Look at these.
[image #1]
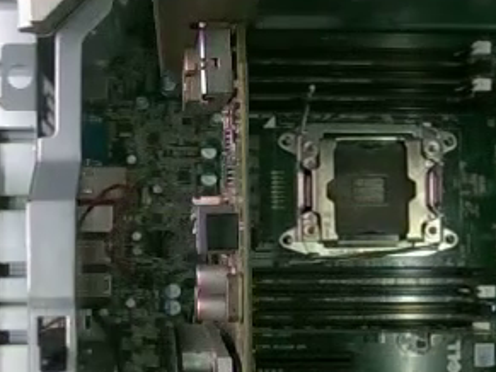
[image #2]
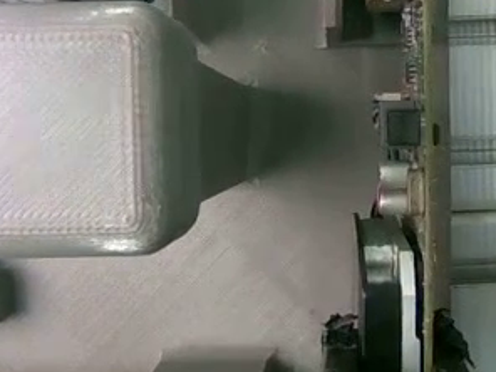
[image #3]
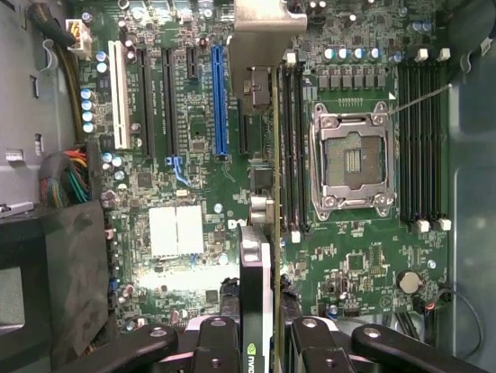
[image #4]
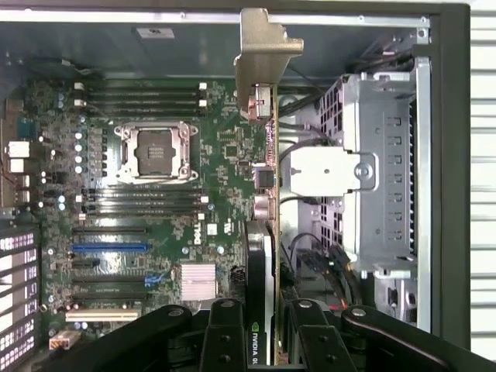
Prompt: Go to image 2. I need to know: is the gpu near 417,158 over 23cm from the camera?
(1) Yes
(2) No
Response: 2

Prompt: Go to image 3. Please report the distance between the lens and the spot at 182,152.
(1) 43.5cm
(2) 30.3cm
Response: 2

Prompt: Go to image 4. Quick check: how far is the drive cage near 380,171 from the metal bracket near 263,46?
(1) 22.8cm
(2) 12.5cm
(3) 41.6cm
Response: 1

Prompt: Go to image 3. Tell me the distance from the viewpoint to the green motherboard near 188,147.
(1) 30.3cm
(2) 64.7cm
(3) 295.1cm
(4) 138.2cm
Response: 1

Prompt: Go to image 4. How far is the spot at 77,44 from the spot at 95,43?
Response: 1.9cm

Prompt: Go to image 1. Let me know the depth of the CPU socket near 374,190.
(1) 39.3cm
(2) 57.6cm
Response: 1

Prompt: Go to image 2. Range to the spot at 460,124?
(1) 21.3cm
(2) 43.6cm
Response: 1

